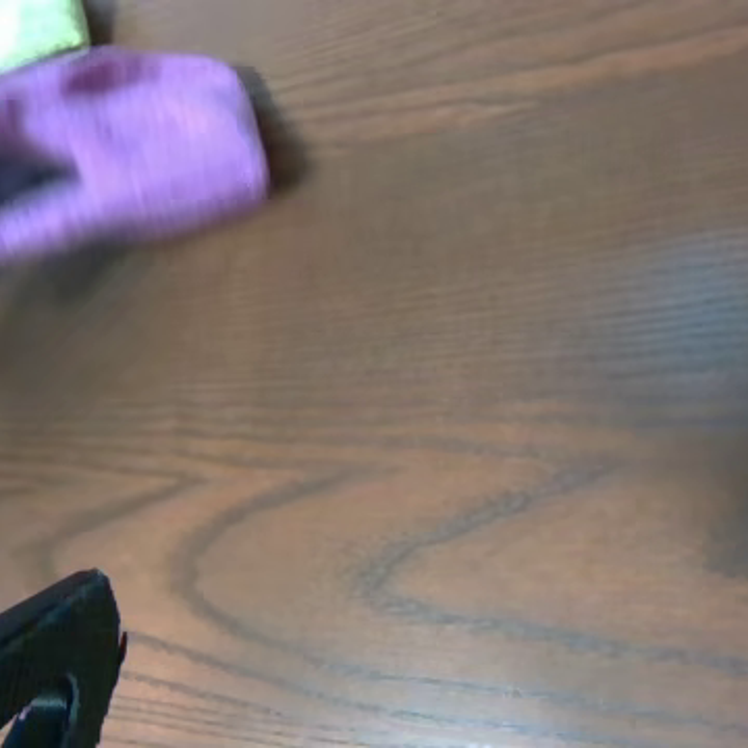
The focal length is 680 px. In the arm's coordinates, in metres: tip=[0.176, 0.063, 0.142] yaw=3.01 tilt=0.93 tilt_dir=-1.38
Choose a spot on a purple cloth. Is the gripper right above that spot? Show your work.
Purple cloth: pixel (138, 117)
Going straight down, the gripper lands at: (613, 655)
Gap right in the image ≈ -0.208 m
Gap up in the image ≈ 0.262 m
Image right, in the arm's axes = (cos(yaw), sin(yaw)) = (cos(3.01), sin(3.01)) = (-0.991, 0.131)
Image up, in the arm's axes = (-sin(yaw), cos(yaw)) = (-0.131, -0.991)
Move = gap right × image right + gap up × image up = -0.208 × (-0.991, 0.131) + 0.262 × (-0.131, -0.991) = (0.172, -0.287) m
New position = tip + move = (0.176, 0.063) + (0.172, -0.287) = (0.348, -0.224) m
Length of the move = √(0.172² + (-0.287)²) = 0.335 m
Lined up (within 0.02 m)? 0.335 ≥ 0.02, so no
